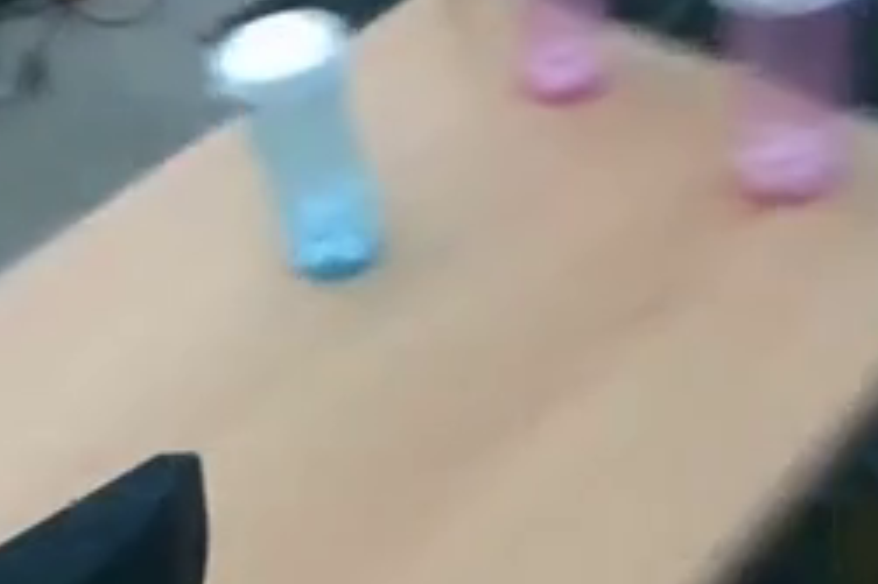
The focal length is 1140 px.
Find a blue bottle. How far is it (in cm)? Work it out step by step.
Position in the image: (299, 152)
Endpoints: (272, 16), (322, 277)
Size in the image = sqrt((322 - 272)^2 + (277 - 16)^2) = 266 px
True size ≈ 6.4 cm
Depth = focal length * true size / size in the image = 1140 * 6.4 / 266 = 27.4 cm
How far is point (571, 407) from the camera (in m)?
0.24
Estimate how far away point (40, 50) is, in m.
2.38
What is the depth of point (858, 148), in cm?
28.0
